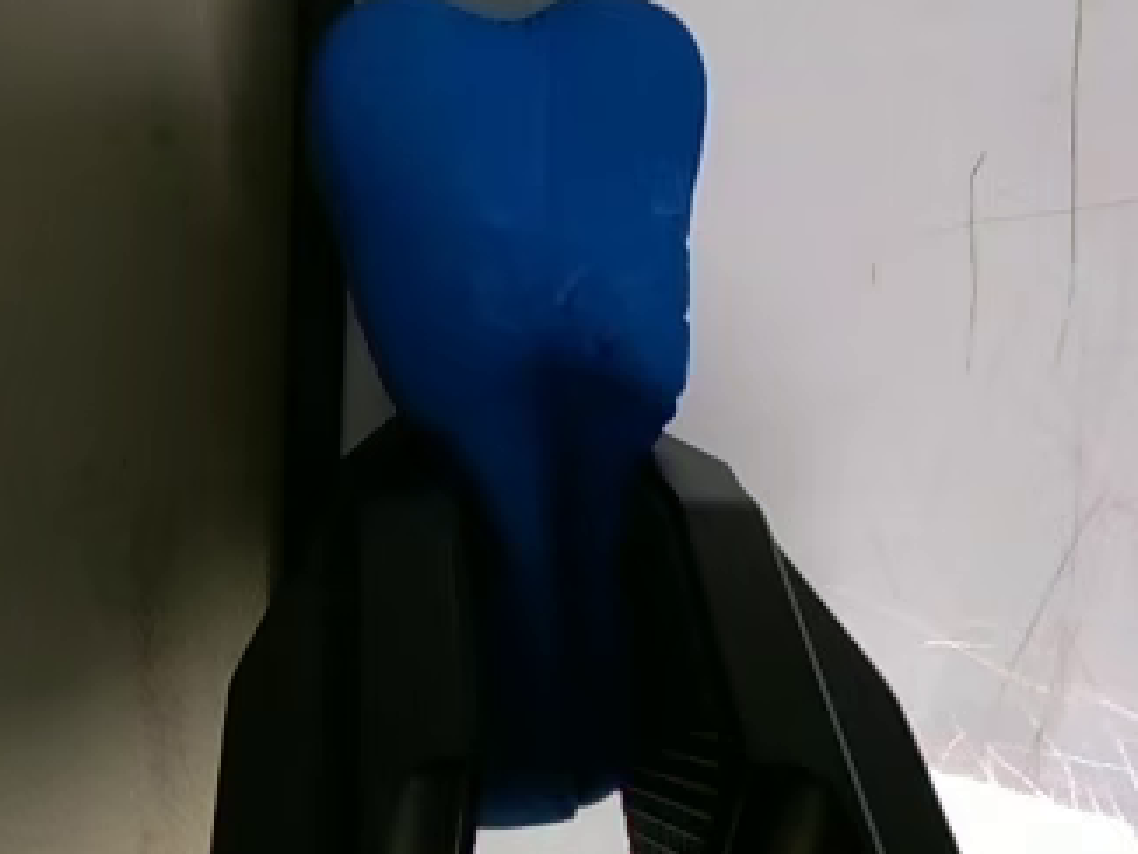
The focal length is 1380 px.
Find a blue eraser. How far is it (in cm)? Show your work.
Position in the image: (523, 288)
Edges: (509, 19), (509, 824)
Span in the image = 824 - 19 = 805 px
Physical span: about 6.9 cm
Distance = focal length * physical span / span in the image = 1380 * 6.9 / 805 = 11.8 cm
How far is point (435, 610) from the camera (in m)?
0.097
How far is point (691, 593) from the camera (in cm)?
10.0
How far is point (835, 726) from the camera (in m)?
0.089
